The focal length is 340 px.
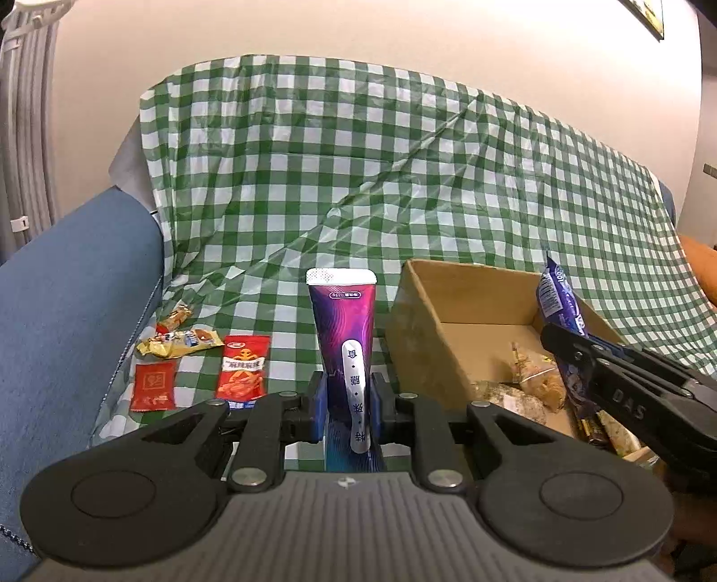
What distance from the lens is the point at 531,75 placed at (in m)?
0.725

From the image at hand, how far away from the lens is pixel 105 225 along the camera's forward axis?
0.368 m

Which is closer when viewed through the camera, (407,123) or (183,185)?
(183,185)

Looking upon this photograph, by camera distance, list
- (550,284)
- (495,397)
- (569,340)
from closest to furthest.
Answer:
1. (569,340)
2. (550,284)
3. (495,397)

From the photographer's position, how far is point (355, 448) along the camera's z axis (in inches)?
5.54

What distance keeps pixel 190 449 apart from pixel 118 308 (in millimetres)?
355

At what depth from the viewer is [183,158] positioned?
0.499 metres

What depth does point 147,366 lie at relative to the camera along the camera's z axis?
0.359m

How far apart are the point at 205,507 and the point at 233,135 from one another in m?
0.636

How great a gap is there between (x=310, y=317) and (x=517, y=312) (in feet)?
1.134

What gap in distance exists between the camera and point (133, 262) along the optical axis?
38.1cm

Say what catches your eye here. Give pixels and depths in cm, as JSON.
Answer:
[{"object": "upright purple-magenta pouch", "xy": [343, 331], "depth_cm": 16.3}, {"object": "checked cloth", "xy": [403, 179], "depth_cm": 65.1}]

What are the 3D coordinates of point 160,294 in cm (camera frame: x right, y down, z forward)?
(-31.4, -0.9, 49.3)

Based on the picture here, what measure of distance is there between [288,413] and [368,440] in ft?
0.187

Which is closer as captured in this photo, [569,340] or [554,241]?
[569,340]

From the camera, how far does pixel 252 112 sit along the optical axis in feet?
1.781

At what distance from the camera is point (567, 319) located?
18.1 centimetres

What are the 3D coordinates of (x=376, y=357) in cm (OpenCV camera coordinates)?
(3.9, 8.1, 46.6)
